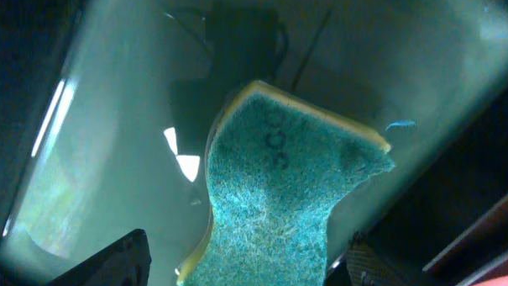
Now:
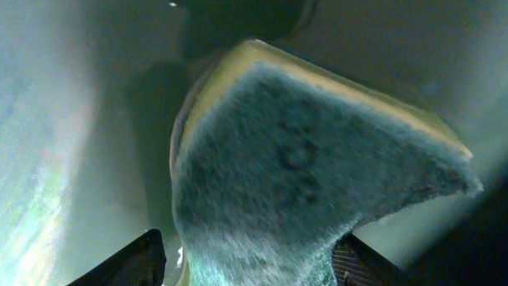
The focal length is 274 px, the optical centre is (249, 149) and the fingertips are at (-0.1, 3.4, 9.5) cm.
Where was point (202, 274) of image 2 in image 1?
[221, 223]
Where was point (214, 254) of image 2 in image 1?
[229, 206]
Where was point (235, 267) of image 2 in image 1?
[241, 216]
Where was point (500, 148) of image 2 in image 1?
[420, 150]
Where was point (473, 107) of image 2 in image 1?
[397, 125]
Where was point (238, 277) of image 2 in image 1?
[243, 223]
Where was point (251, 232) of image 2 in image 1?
[251, 188]
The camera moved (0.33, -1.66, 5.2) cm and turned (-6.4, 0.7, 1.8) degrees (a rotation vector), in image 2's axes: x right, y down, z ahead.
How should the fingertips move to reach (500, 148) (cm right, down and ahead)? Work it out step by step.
Match in image 1: (420, 150)
Lens distortion: small
Corrected for the turn = (420, 150) rotated by (6.4, -0.7, -1.8) degrees = (416, 114)
Shift in x = 416 - 500 = -84 px
Pixels from centre = 416 - 249 = 167 px
Depth = (focal length * move right - pixels from centre * move ahead) / shift = (274 * 0.33 - 167 * 5.2) / (-84) = (90.42 - 868.4) / (-84) = -777.98 / (-84) = 9.3 cm
Right of the camera = (x - centre x) * depth / focal length = (500 - 249) * 9.3 / 274 = 8.5 cm
Down from the camera = (y - centre y) * depth / focal length = (148 - 149) * 9.3 / 274 = 0.0 cm
Offset = (right, down, depth) - fingertips = (8.5, 0.0, 9.3) - (-0.1, 3.4, 9.5) = (8.6, -3.4, -0.2) cm
Between the fingers? no
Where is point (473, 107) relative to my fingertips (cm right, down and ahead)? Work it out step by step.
Match in image 1: (397, 125)
Lens distortion: small
Corrected for the turn = (397, 125) rotated by (6.4, -0.7, -1.8) degrees = (394, 89)
Shift in x = 394 - 473 = -79 px
Pixels from centre = 394 - 249 = 145 px
Depth = (focal length * move right - pixels from centre * move ahead) / shift = (274 * 0.33 - 145 * 5.2) / (-79) = (90.42 - 754) / (-79) = -663.58 / (-79) = 8.4 cm
Right of the camera = (x - centre x) * depth / focal length = (473 - 249) * 8.4 / 274 = 6.9 cm
Down from the camera = (y - centre y) * depth / focal length = (107 - 149) * 8.4 / 274 = -1.3 cm
Offset = (right, down, depth) - fingertips = (6.9, -1.3, 8.4) - (-0.1, 3.4, 9.5) = (7.0, -4.7, -1.1) cm
Between the fingers? no
